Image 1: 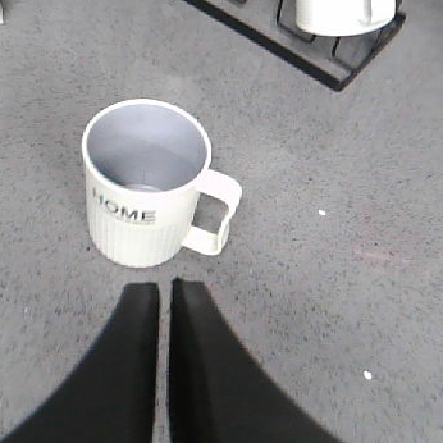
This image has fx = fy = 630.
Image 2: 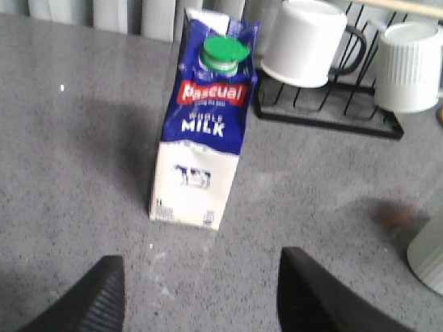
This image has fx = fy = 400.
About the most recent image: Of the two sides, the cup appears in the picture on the right.
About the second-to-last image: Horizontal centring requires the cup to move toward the right.
